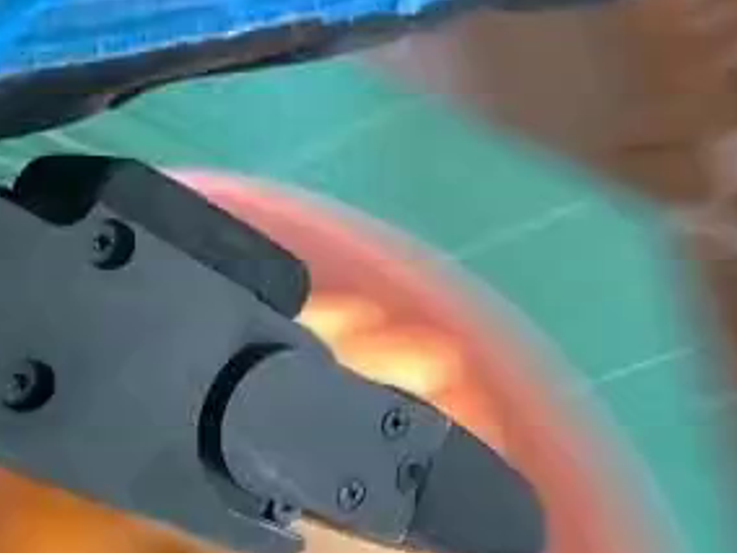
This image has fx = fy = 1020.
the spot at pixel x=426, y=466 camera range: 5.0 inches.
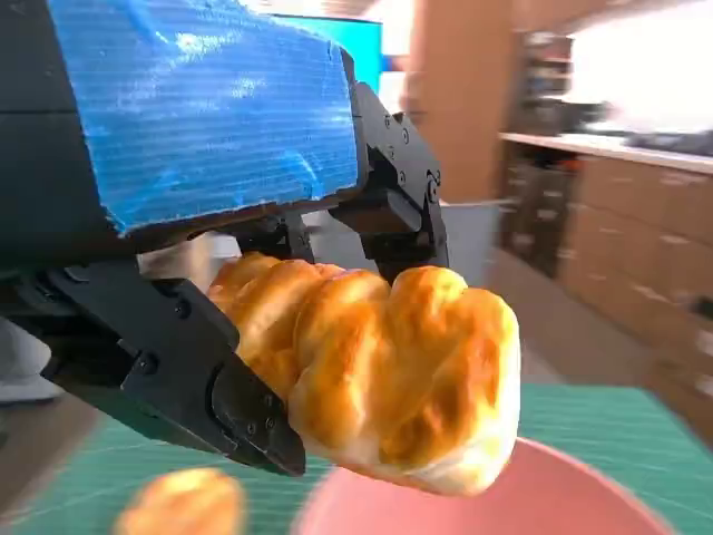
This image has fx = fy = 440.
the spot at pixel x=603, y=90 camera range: 101.8 inches.
